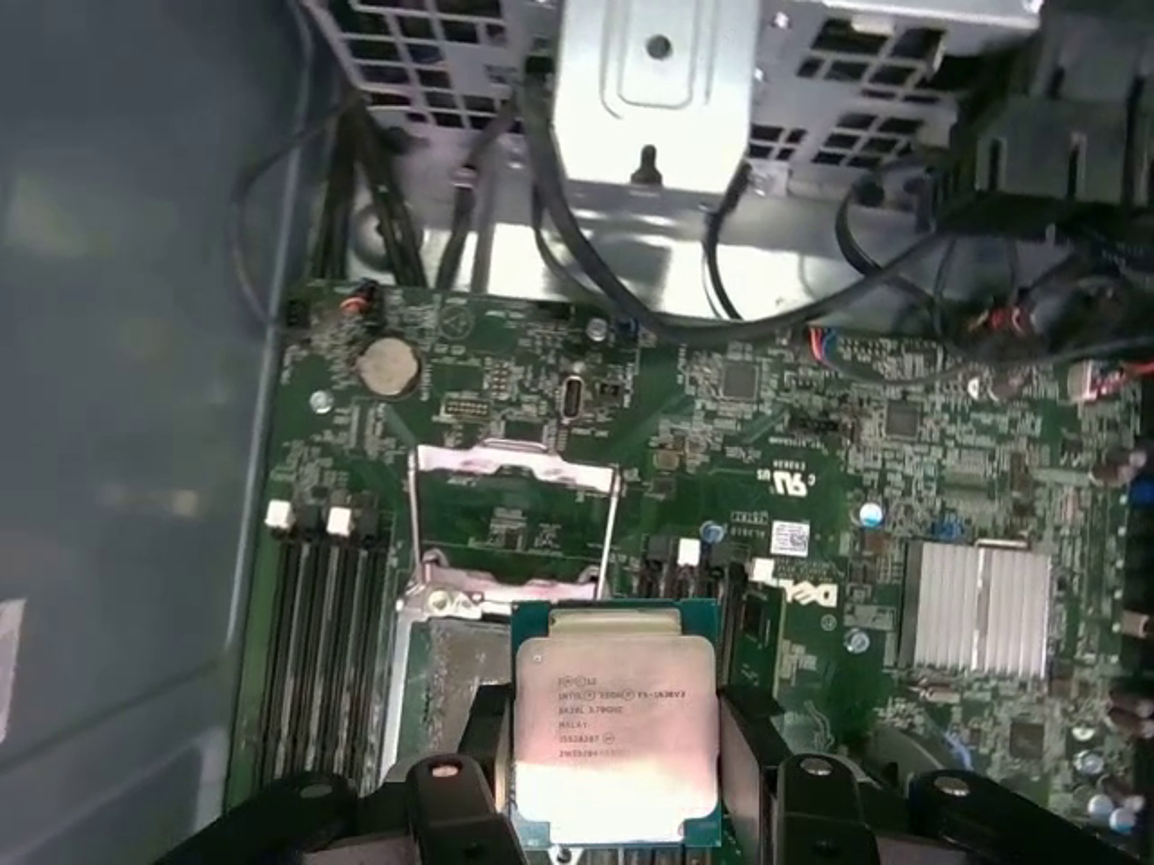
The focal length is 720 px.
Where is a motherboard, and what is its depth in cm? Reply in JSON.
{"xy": [907, 550], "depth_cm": 24.6}
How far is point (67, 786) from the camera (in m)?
0.17
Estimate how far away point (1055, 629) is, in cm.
24.5
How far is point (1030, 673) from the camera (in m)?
0.24
